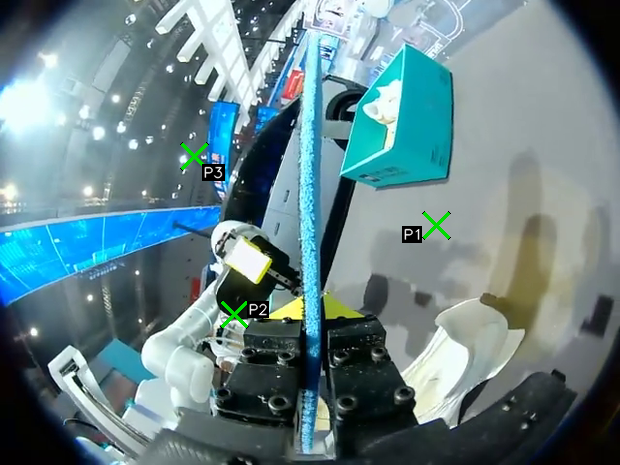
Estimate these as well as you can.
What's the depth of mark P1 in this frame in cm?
About 35.1 centimetres.
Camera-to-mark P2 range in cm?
About 23.7 centimetres.
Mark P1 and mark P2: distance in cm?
About 38.0 centimetres.
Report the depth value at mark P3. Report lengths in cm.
About 580.7 centimetres.
